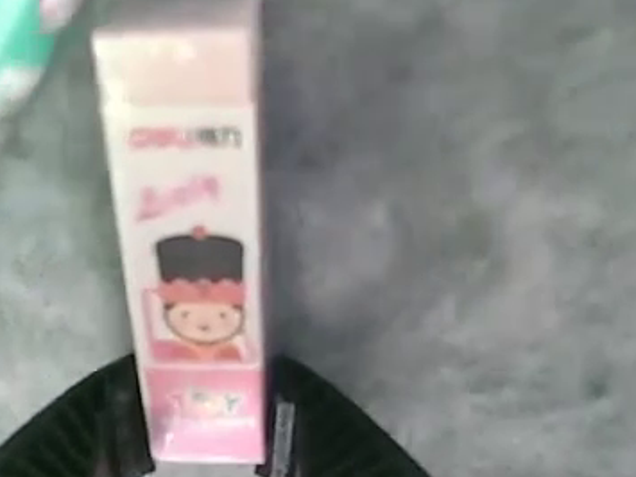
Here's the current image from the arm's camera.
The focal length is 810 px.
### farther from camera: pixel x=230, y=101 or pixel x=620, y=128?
pixel x=620, y=128

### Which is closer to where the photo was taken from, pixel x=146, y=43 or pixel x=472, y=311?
pixel x=146, y=43

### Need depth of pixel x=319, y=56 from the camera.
approx. 93 millimeters

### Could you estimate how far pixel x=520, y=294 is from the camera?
approx. 111 millimeters

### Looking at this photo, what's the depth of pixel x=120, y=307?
approx. 111 millimeters

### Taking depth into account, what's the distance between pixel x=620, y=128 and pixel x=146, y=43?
approx. 57 millimeters

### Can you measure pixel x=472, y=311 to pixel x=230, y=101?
approx. 51 millimeters

